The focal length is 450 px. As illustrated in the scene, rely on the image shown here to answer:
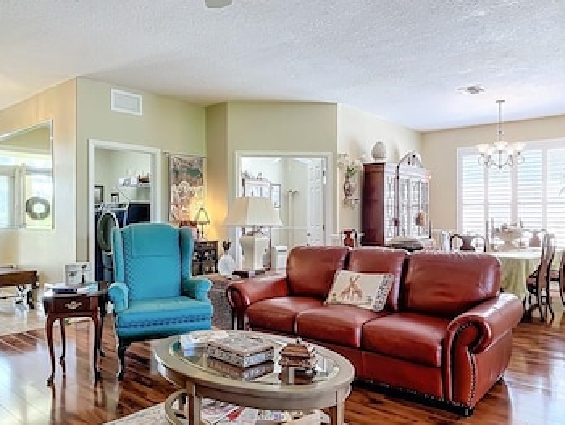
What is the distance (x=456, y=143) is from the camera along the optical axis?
8.29 metres

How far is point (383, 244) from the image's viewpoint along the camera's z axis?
6769mm

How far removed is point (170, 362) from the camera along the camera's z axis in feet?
7.49

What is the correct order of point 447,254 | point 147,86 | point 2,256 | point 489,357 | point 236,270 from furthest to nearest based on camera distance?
point 2,256
point 147,86
point 236,270
point 447,254
point 489,357

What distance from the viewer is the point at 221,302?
4691 millimetres

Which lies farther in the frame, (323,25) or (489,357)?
(323,25)

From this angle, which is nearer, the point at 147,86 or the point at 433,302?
the point at 433,302

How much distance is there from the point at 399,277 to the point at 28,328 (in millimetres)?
4026

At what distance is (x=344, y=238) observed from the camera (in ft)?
21.3

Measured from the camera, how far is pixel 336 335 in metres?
3.22

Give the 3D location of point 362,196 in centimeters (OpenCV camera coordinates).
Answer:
(127, -24, 705)

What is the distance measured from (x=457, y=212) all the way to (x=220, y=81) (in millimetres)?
5011

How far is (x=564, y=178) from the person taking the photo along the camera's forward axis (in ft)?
23.4

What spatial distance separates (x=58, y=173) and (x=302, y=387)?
16.6 feet

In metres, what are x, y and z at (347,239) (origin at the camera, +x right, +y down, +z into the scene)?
(0.94, 0.40, 6.35)

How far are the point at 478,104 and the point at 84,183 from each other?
5532 mm

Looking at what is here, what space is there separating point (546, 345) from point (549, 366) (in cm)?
68

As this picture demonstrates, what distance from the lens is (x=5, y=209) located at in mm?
7087

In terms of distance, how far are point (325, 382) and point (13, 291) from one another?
668 centimetres

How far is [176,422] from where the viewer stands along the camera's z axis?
233 centimetres

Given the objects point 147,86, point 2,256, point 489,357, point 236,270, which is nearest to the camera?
point 489,357

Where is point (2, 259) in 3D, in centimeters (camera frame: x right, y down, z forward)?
(-431, 74, 713)

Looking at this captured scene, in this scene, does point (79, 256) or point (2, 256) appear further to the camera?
point (2, 256)
